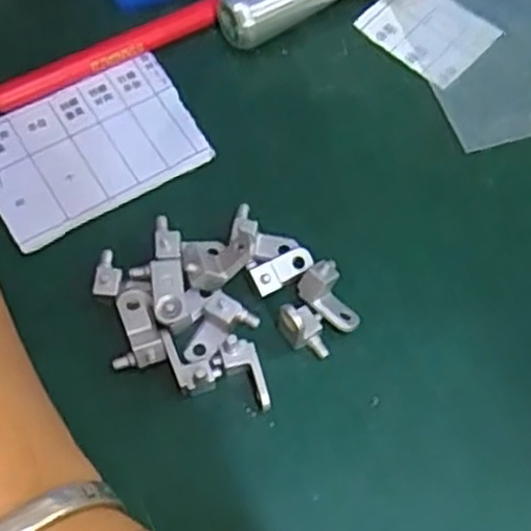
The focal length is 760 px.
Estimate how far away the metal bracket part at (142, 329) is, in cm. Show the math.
Endpoints: (139, 288), (139, 369)
Physical size ≈ 2.6 cm
Apparent size = 369 - 288 = 81 px
Depth = focal length · physical size / apparent size = 760 · 2.6 / 81 = 24.4 cm
